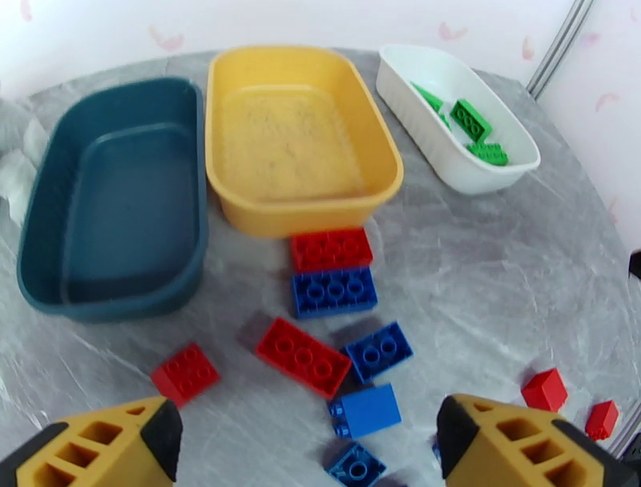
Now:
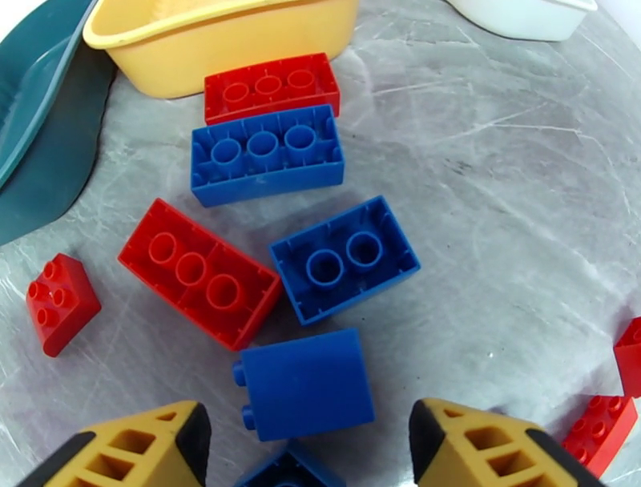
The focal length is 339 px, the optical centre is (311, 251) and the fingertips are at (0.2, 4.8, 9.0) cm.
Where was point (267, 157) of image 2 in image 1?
[338, 297]
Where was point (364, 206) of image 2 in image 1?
[388, 326]
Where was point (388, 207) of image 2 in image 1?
[399, 326]
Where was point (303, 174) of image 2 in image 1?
[356, 307]
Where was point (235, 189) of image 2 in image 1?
[319, 313]
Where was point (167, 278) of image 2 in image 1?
[288, 361]
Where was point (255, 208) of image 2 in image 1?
[323, 321]
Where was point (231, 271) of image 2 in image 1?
[326, 358]
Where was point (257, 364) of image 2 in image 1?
[349, 402]
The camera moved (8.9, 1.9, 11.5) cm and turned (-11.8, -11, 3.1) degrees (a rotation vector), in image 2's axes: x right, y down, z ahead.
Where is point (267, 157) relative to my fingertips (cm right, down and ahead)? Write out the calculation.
Match in image 1: (338, 297)
Lens distortion: small
With the camera's turn undone = (338, 297) rotated by (11.8, 11, -3.1) degrees = (406, 224)
Parallax in x = 406 - 267 = 139 px
Pixels from centre = 406 - 311 = 95 px
Depth = (focal length × move right - pixels from centre × move ahead) / parallax = (339 × 8.9 - 95 × 11.5) / 139 = (3017.1 - 1092.5) / 139 = 1924.6 / 139 = 13.8 cm
Right of the camera ≈ -1.9 cm
Down from the camera ≈ -4.0 cm
From the fingertips = (right, down, depth) - fingertips = (-1.9, -4.0, 13.8) - (0.2, 4.8, 9.0) = (-2.1, -8.8, 4.8) cm
If I closed now, would that point be between the fingertips? no
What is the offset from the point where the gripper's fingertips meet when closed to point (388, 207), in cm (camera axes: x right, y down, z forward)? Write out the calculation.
Match in image 1: (399, 326)
Lens distortion: too large to triangulate
Depth ≈ 12.4 cm
Right of the camera = (x - centre x) × depth / focal length = (388 - 311) × 12.4 / 339 = 2.8 cm
Down from the camera = (y - centre y) × depth / focal length = (207 - 251) × 12.4 / 339 = -1.6 cm
From the fingertips = (right, down, depth) - fingertips = (2.8, -1.6, 12.4) - (0.2, 4.8, 9.0) = (2.6, -6.4, 3.4) cm
If I closed now, would that point be between the fingertips? no
